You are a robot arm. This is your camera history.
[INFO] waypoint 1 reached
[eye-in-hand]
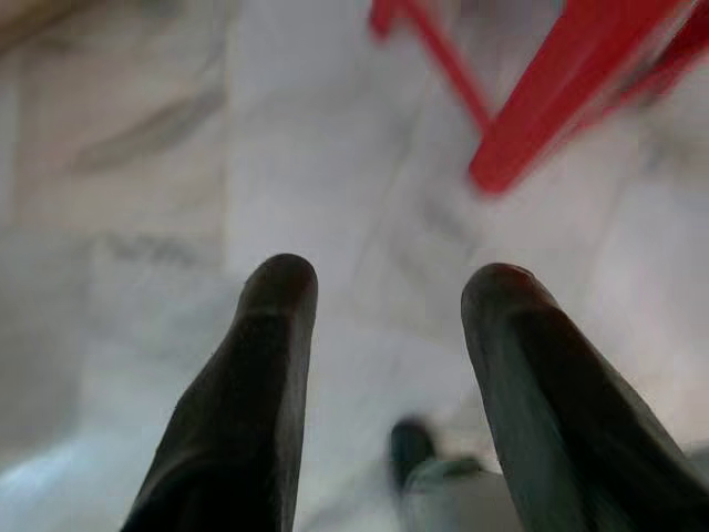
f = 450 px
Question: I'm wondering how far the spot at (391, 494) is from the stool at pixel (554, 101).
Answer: 509 millimeters

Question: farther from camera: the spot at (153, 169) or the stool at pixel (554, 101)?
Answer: The spot at (153, 169)

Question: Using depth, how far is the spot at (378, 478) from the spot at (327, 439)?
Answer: 85 millimeters

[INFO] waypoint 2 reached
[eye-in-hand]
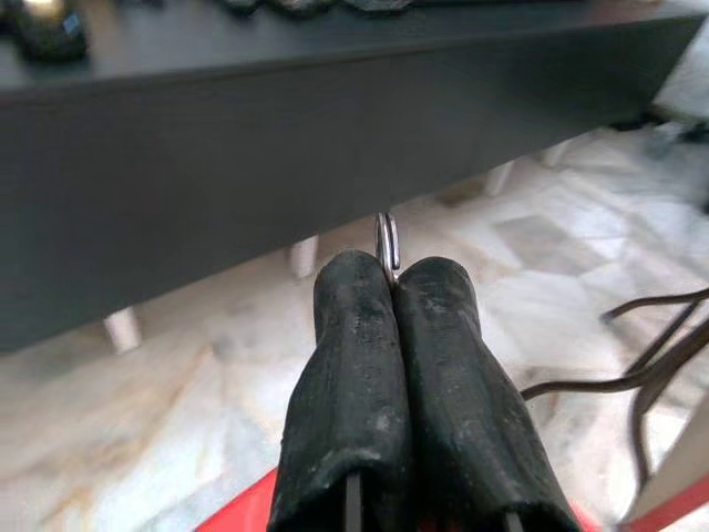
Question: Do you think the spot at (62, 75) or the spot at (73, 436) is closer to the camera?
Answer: The spot at (62, 75)

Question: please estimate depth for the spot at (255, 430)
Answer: 785 millimeters

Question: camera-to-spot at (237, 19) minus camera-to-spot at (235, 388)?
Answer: -222 millimeters

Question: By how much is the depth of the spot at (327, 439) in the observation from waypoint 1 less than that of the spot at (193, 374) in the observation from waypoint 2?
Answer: 242 millimeters

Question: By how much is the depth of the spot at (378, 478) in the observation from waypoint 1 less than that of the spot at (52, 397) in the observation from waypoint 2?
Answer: 186 millimeters

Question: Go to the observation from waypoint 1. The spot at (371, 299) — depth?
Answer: 621 millimeters

